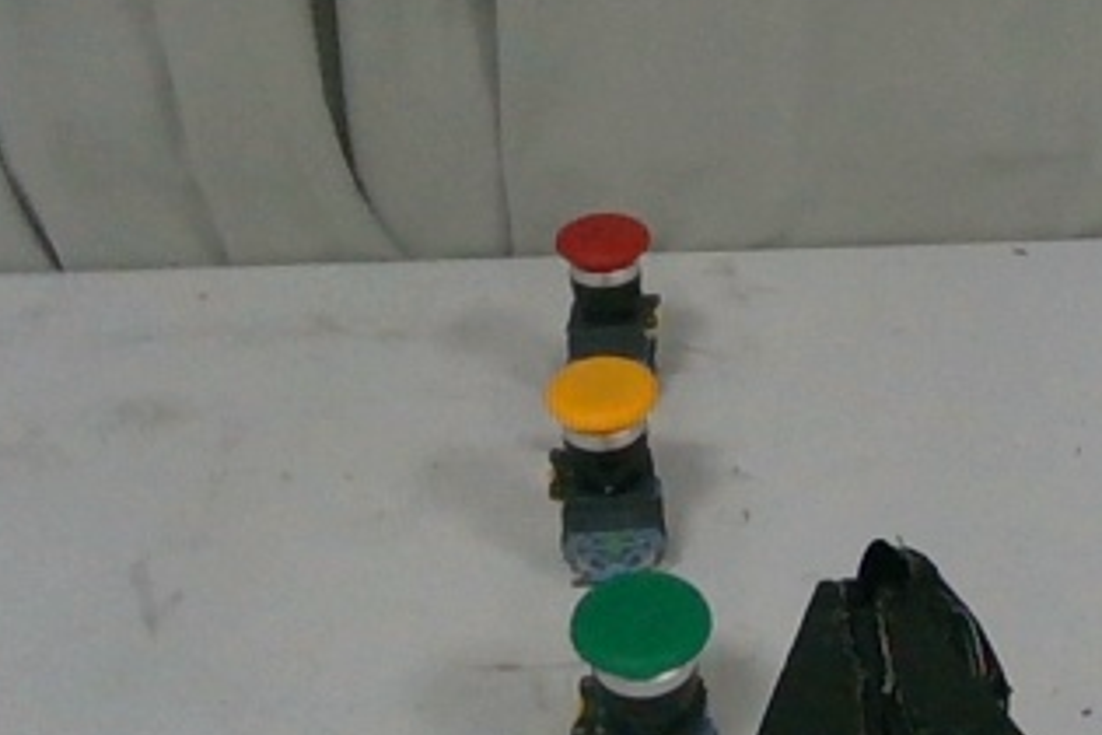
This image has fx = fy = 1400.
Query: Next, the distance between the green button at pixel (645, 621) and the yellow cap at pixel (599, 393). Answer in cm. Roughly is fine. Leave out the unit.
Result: 11
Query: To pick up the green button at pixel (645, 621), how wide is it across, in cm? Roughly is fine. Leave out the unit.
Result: 4
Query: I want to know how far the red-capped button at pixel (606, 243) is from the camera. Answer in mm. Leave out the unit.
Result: 550
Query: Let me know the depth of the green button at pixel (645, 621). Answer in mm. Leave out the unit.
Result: 370
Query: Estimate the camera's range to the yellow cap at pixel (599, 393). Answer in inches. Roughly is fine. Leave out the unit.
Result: 18
